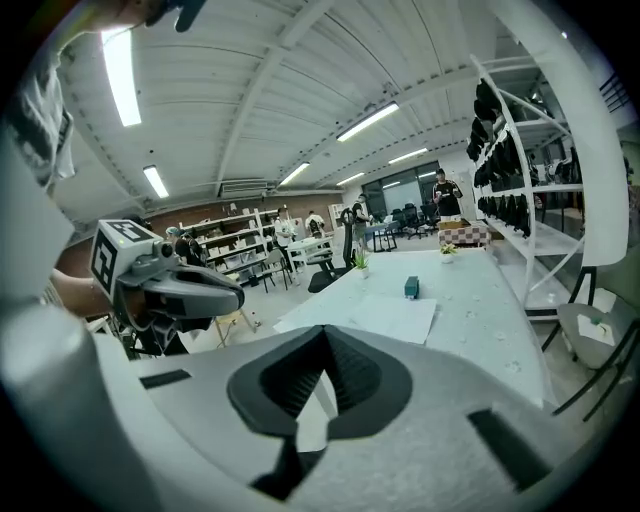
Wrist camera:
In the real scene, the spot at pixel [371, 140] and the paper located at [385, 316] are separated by 4.35 m, point to point.
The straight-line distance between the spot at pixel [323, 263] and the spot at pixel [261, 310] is 1.57 m.
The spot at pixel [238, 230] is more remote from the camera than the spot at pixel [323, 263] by 2.66 m.
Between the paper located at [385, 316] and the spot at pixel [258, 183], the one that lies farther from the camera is the spot at pixel [258, 183].
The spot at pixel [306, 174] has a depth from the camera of 4.81 m.
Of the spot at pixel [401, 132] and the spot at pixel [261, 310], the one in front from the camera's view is the spot at pixel [261, 310].
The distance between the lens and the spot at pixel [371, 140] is 3.26 m.
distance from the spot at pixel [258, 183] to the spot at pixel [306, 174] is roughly 1.68 m
